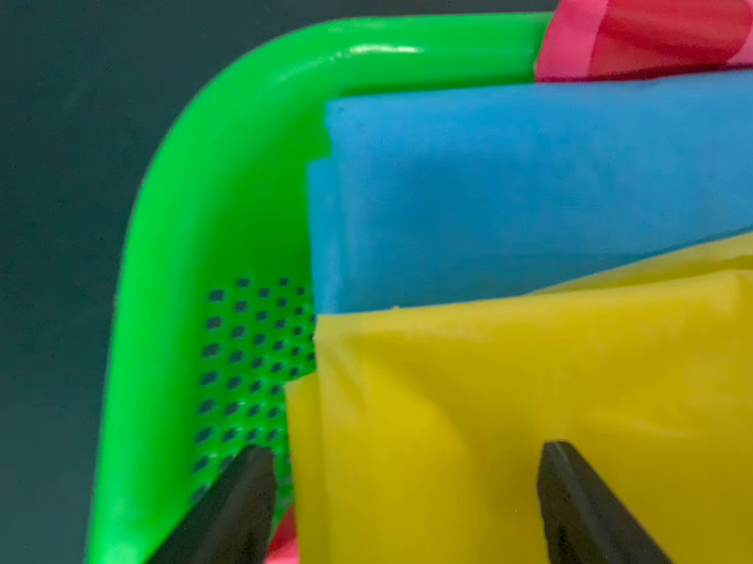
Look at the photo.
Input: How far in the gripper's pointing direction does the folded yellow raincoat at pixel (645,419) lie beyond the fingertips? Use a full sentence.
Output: Only counting the approach direction, the folded yellow raincoat at pixel (645,419) is forward of the fingertip plane by 0.6 centimetres.
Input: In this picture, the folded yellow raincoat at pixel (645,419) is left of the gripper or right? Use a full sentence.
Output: The lateral correction needed for the folded yellow raincoat at pixel (645,419) is to the right.
